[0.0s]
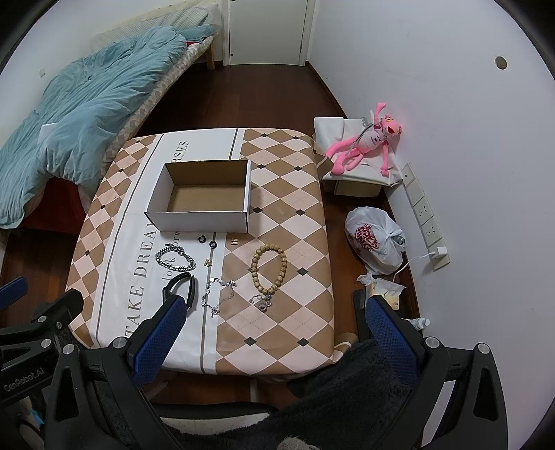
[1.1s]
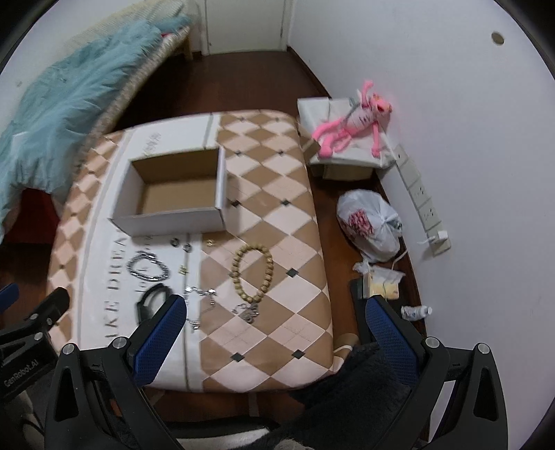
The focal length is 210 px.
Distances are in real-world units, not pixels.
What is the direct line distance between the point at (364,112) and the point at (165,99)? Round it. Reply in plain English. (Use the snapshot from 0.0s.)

As the crow flies, the point at (364,112) to the point at (165,99) is 161 centimeters.

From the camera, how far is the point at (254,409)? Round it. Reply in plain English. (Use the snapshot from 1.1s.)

The distance from the camera to the point at (254,409) is 41 centimeters.

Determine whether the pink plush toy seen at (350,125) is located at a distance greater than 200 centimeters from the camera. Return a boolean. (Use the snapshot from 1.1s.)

false

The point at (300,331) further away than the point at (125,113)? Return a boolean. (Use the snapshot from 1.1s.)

false

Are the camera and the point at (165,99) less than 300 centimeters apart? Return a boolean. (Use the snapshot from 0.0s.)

true

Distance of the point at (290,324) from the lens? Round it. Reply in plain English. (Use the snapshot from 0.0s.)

In camera coordinates, the point at (290,324) has a depth of 32 centimeters.

